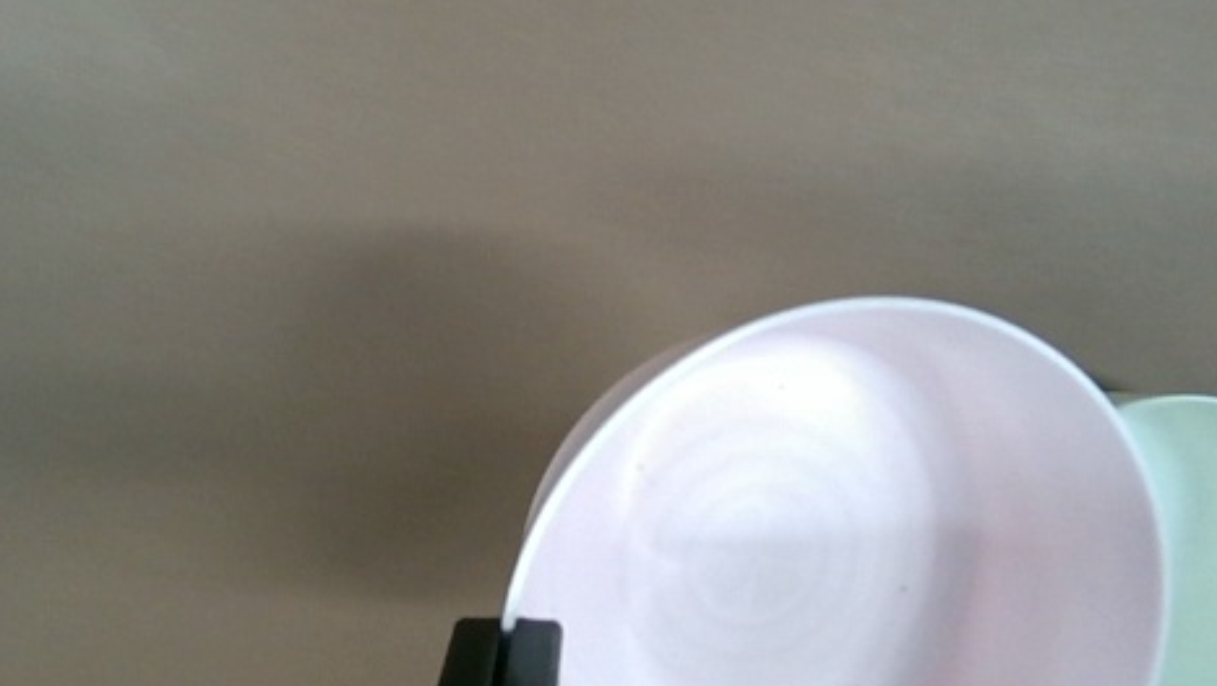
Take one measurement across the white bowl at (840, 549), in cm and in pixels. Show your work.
Actual size ≈ 10.9 cm
Edge pixels: (559, 458), (1156, 662)
Size in pixels = sqrt((1156 - 559)^2 + (662 - 458)^2) = 631 px
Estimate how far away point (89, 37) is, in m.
0.287
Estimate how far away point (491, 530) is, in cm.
32.3
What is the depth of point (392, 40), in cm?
29.3
